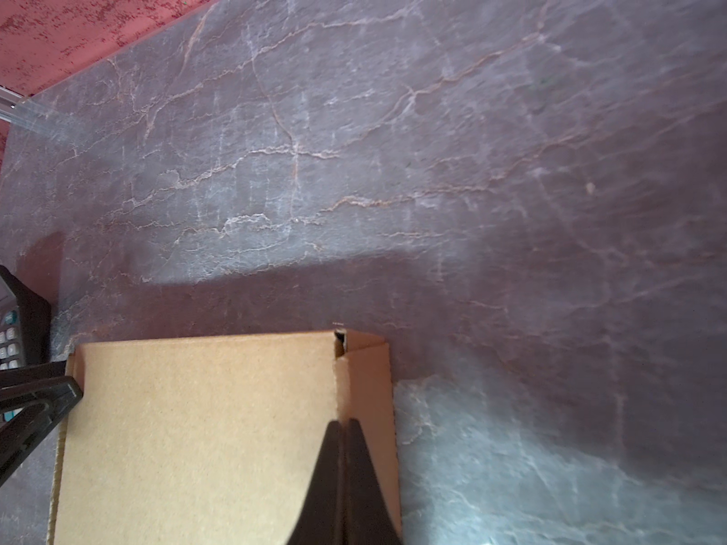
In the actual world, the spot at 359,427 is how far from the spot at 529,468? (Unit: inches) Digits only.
2.7
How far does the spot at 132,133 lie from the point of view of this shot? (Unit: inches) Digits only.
10.1
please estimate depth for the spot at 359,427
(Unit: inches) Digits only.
3.6
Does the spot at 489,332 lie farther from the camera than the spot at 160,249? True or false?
false
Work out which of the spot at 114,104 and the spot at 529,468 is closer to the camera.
spot at 529,468
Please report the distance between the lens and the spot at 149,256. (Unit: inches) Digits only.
8.8
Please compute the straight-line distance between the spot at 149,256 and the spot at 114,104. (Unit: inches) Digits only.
6.7
